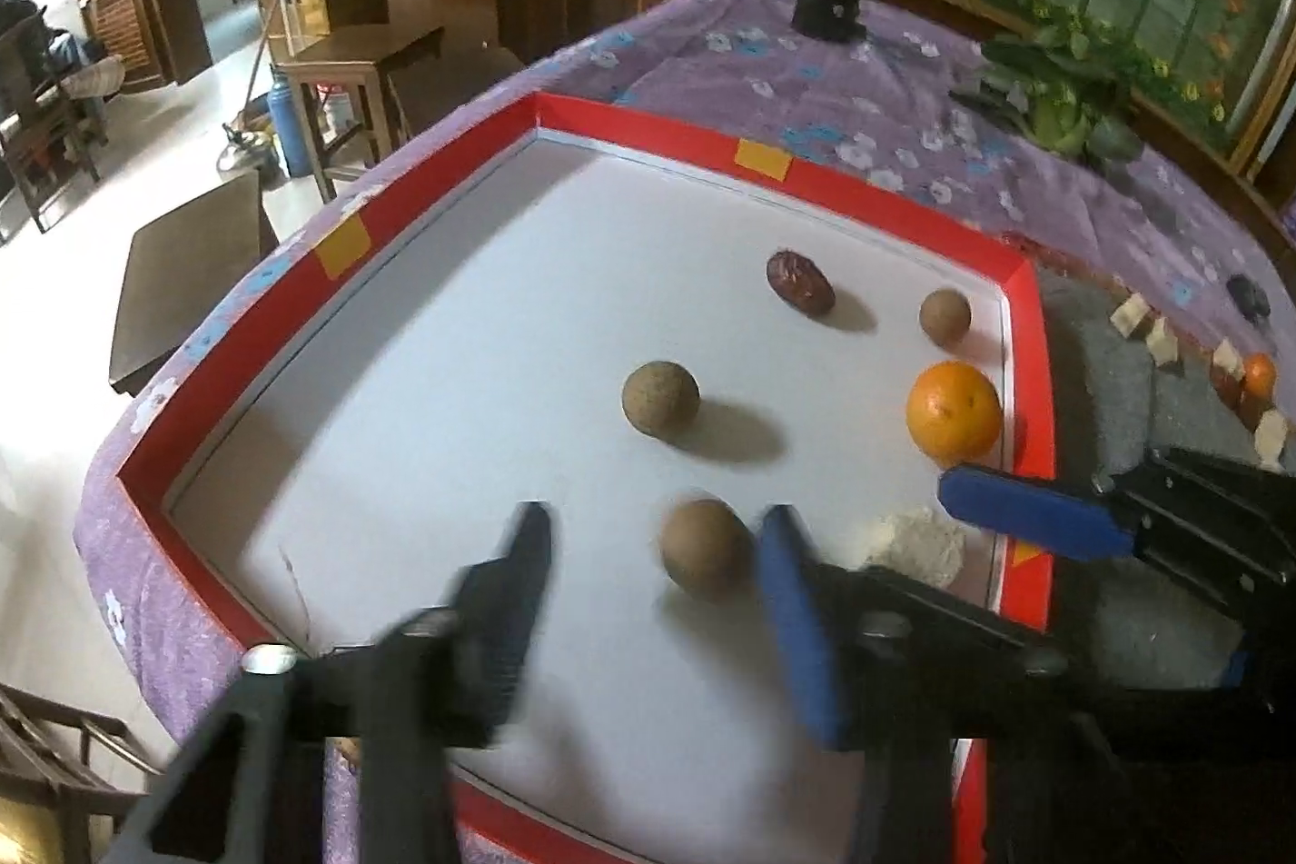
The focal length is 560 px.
1. If this photo were flipped left to right, would the orange fruit near (956,419) appear to the right or left of the round brown fruit near (704,541)?
left
2. Which side edge of the image, left or right, would the orange fruit near (956,419) reach if pushed sideways along the longest route out?
left
